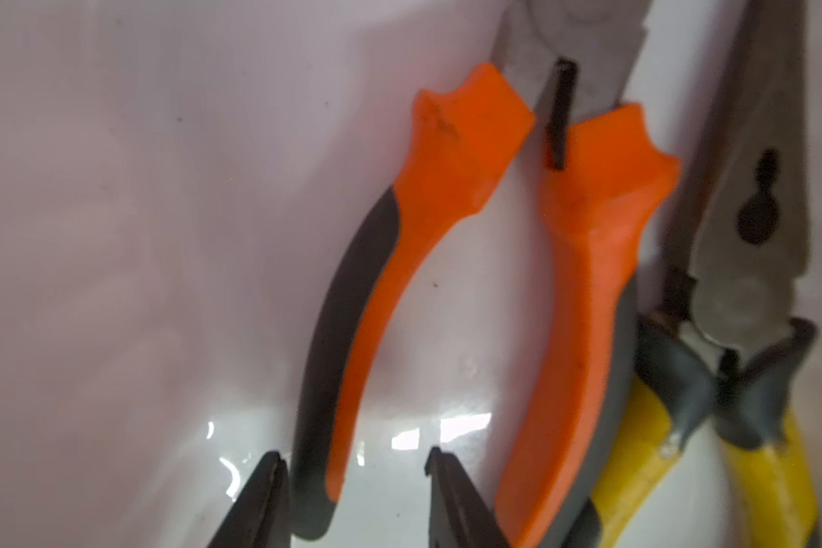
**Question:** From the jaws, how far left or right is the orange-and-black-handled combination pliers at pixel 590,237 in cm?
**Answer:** Close to 4.0 cm to the right.

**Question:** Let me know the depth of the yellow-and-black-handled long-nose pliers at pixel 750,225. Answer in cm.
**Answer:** It's roughly 8.7 cm from the lens.

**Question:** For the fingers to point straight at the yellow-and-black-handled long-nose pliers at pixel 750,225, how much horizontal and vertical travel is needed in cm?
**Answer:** Move the gripper 7.7 cm to the right and 4.9 cm up.

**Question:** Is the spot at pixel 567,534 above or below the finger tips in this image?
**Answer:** In the image, the spot at pixel 567,534 is below the finger tips.

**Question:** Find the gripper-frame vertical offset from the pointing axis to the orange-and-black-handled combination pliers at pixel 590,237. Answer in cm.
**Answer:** The TCP, moving up or down in the gripper's frame to center on the orange-and-black-handled combination pliers at pixel 590,237, needs to go 5.0 cm up.

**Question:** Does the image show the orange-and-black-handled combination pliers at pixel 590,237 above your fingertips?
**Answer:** Yes.

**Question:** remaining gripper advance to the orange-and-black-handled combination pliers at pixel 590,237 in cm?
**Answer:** 0.8 cm forward.

